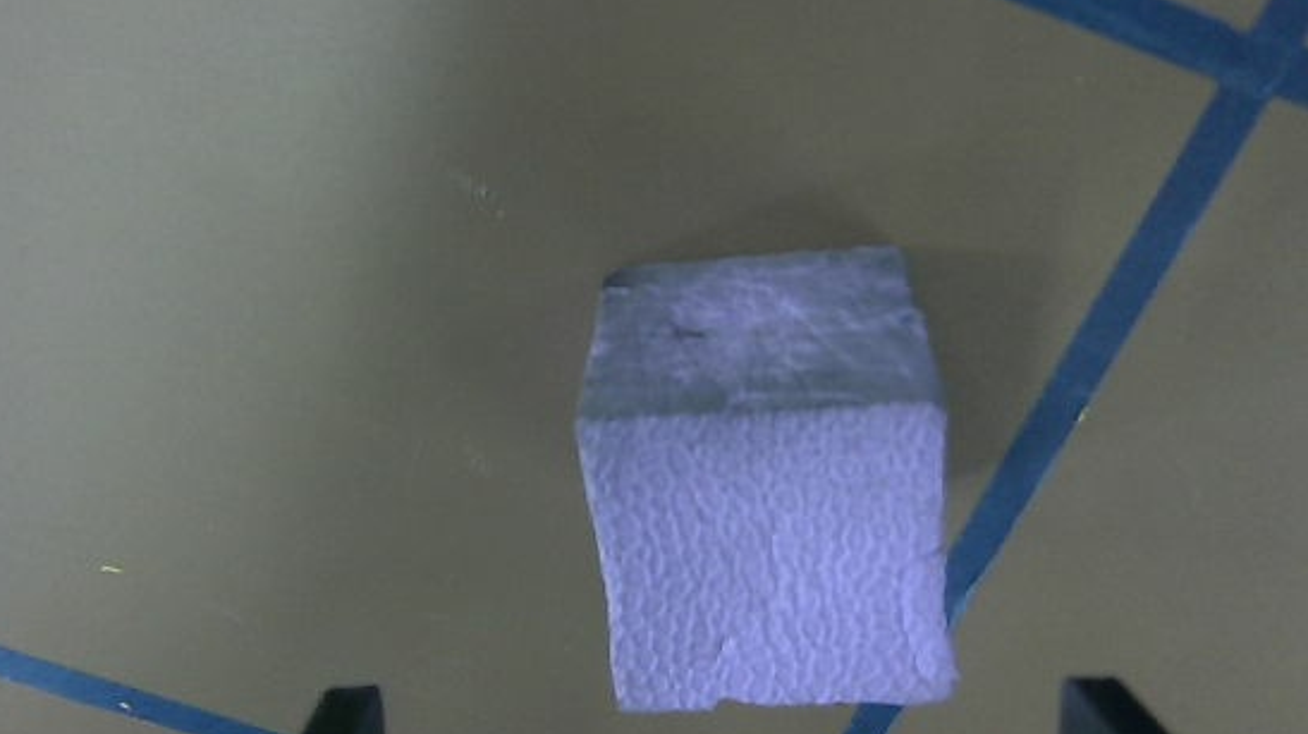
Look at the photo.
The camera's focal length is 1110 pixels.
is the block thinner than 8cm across Yes.
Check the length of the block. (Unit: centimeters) About 8.2cm.
